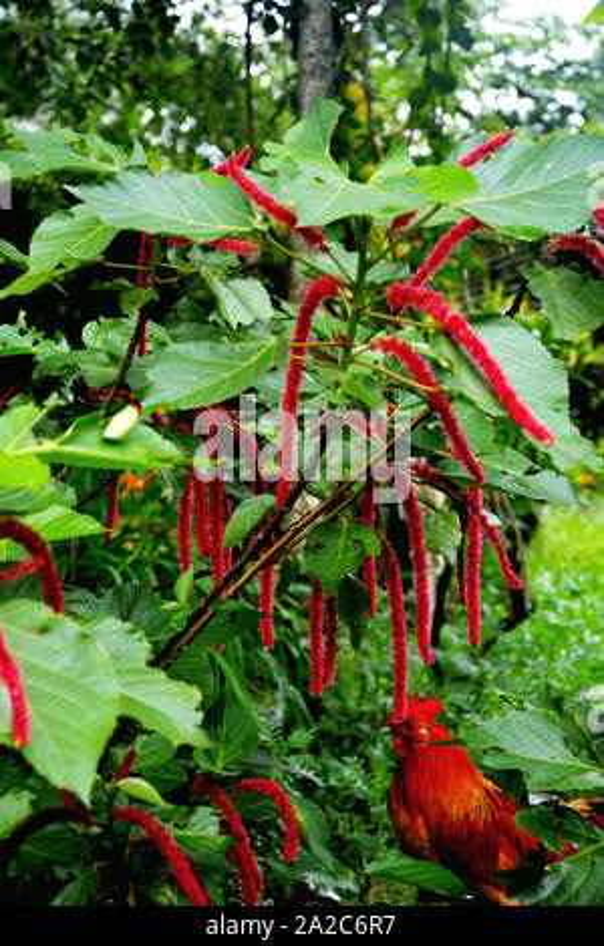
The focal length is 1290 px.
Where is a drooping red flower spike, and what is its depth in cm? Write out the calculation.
Pixel: (395, 628)
Edges: (377, 530), (403, 719)
Size in pixels = sqrt((403 - 377)**2 + (719 - 530)**2) = 191 px
Actual size ~ 22.1 cm
Distance from the camera = focal length * actual size / size in pixels = 1290 * 22.1 / 191 = 149.3 cm
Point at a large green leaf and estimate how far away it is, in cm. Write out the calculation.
Pixel: (170, 204)
Edges: (71, 190), (250, 212)
Size in pixels = sqrt((250 - 71)**2 + (212 - 190)**2) = 180 px
Actual size ~ 17.3 cm
Distance from the camera = focal length * actual size / size in pixels = 1290 * 17.3 / 180 = 124.0 cm
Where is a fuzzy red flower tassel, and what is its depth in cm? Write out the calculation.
Pixel: (294, 381)
Edges: (276, 506), (321, 276)
Size in pixels = sqrt((321 - 276)**2 + (506 - 276)**2) = 234 px
Actual size ~ 22.1 cm
Distance from the camera = focal length * actual size / size in pixels = 1290 * 22.1 / 234 = 121.8 cm
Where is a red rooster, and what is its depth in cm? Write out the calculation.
Pixel: (451, 806)
Edges: (399, 723), (514, 904)
Size in pixels = sqrt((514 - 399)**2 + (904 - 723)**2) = 214 px
Actual size ~ 33.5 cm
Distance from the camera = focal length * actual size / size in pixels = 1290 * 33.5 / 214 = 201.9 cm
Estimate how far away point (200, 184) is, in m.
1.252
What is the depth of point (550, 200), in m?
1.216
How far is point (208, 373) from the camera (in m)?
1.224
